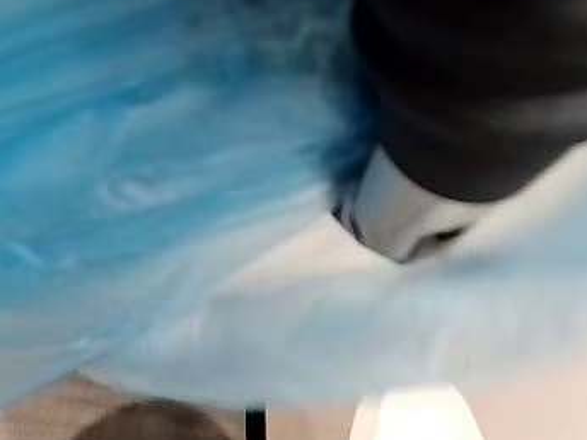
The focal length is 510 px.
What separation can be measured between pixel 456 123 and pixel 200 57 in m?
0.070

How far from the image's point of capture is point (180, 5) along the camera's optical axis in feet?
0.399

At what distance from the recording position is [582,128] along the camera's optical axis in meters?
0.077

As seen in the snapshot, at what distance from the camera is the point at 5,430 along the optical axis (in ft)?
2.431

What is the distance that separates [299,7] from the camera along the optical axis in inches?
4.58

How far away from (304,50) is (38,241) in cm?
7.3

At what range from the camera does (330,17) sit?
0.117 m

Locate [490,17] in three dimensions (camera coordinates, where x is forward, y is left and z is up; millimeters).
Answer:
(65, -26, 26)

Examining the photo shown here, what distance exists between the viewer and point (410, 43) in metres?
0.075

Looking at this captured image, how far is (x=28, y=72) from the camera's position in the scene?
11.4 centimetres

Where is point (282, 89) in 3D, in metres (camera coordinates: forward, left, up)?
(0.119, 0.002, 0.031)

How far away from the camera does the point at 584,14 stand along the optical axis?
0.061 m

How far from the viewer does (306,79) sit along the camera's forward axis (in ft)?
0.391

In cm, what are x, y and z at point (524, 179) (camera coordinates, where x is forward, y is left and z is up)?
(9.5, -4.2, 0.8)

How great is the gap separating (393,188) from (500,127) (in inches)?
1.19

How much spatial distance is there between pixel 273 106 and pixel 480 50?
2.23 inches

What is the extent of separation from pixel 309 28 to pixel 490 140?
0.179 feet

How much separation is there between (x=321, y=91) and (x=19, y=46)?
72 mm
